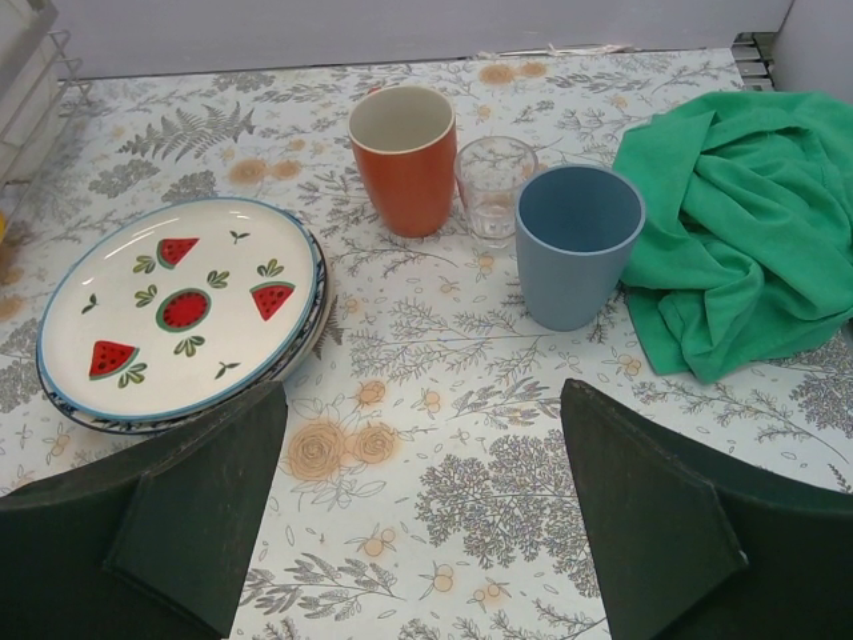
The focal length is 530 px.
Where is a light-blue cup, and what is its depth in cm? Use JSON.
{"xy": [579, 214], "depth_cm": 36.2}
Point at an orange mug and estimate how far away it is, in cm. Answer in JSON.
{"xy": [401, 126], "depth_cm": 42.4}
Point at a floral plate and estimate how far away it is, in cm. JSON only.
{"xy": [181, 307], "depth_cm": 39.5}
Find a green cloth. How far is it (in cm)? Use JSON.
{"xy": [739, 274], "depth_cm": 32.3}
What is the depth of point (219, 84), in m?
0.625
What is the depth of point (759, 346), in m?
0.348
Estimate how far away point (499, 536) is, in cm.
32.1
